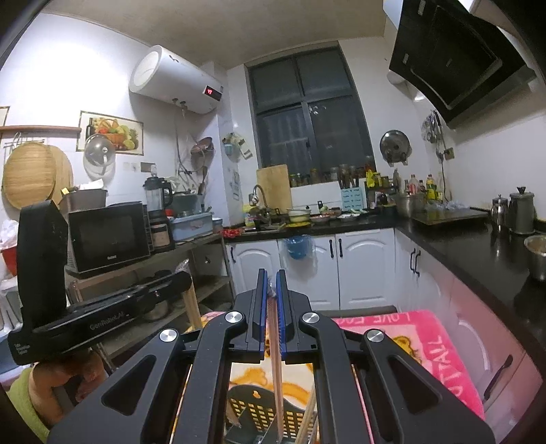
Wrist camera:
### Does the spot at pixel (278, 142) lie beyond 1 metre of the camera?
yes

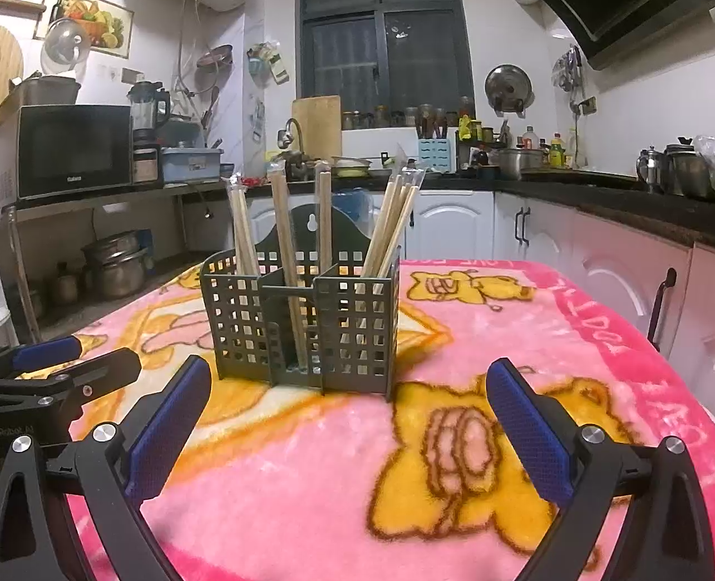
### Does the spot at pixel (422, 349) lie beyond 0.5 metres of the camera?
no

